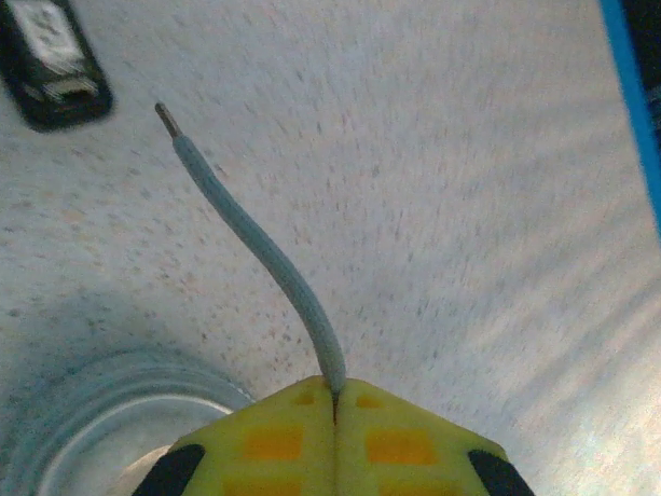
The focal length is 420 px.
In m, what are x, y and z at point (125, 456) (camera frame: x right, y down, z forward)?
(-0.067, 0.069, 0.136)

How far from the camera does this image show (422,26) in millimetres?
314

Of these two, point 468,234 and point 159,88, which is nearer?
point 159,88

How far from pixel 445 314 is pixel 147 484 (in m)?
0.260

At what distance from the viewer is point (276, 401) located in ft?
0.255

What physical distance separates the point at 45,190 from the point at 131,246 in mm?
41

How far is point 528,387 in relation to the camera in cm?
33.2

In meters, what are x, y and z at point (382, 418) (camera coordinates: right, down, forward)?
(0.009, 0.029, 0.072)

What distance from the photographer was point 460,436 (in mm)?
67

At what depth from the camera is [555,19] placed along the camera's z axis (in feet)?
1.391

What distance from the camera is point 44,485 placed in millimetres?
126

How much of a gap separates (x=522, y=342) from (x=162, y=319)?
274 mm

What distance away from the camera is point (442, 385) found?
283mm

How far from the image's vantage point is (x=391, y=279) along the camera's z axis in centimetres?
27.0

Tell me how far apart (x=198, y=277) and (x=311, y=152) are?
0.098 metres

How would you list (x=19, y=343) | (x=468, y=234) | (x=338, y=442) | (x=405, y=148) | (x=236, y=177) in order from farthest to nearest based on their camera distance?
(x=468, y=234) → (x=405, y=148) → (x=236, y=177) → (x=19, y=343) → (x=338, y=442)

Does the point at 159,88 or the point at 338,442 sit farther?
the point at 159,88

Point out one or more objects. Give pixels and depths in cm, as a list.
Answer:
- speckled worktop (448,186): 30.8 cm
